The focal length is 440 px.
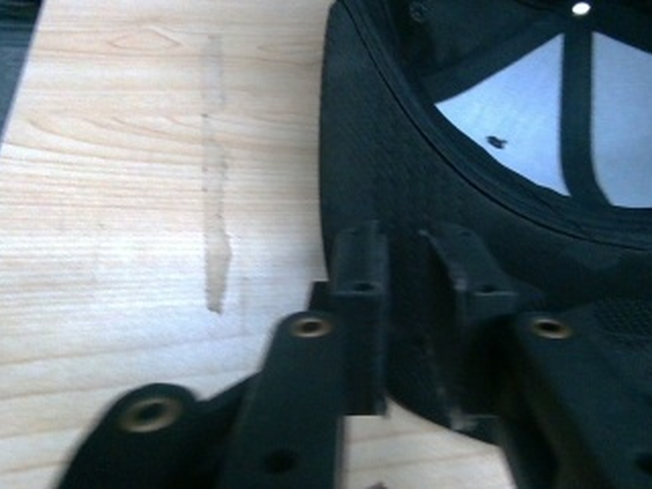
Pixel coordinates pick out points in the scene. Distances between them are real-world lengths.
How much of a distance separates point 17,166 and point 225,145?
7.7cm

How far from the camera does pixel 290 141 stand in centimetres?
19.3

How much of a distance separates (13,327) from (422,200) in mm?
137

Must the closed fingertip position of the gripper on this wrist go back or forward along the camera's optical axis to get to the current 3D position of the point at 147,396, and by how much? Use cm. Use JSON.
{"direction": "back", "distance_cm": 5.3}

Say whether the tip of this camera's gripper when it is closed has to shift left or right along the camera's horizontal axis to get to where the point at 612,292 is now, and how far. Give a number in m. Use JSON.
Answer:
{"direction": "right", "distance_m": 0.084}

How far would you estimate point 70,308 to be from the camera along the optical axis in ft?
0.492

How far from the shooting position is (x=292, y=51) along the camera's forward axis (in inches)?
8.80

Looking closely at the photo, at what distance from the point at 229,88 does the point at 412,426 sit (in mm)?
163

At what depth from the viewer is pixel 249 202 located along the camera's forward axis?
176mm

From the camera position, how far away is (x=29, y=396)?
5.34 inches

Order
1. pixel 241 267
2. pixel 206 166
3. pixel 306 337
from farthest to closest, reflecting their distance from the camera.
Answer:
pixel 206 166 > pixel 241 267 > pixel 306 337

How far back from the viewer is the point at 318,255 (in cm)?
16.6

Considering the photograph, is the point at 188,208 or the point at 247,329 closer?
the point at 247,329

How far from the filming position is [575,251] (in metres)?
0.152

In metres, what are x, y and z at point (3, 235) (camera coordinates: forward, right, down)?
(0.162, -0.111, -0.003)

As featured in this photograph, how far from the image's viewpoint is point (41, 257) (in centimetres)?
15.8

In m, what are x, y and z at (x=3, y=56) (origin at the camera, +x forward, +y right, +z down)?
(1.054, -0.724, -0.425)

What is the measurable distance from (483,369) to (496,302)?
13 millimetres

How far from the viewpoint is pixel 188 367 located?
5.60 inches

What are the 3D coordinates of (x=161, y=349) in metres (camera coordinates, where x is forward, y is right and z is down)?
(0.145, -0.052, 0.033)

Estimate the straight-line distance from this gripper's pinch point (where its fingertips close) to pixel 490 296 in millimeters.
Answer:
40

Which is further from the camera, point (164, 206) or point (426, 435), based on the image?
point (164, 206)

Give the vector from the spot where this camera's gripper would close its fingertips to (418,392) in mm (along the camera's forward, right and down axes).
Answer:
(13, 8, 35)

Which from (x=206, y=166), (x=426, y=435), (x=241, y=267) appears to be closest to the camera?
(x=426, y=435)

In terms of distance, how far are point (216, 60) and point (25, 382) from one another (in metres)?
0.155

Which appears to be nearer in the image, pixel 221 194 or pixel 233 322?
pixel 233 322

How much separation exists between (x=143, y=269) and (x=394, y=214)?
8.8 cm
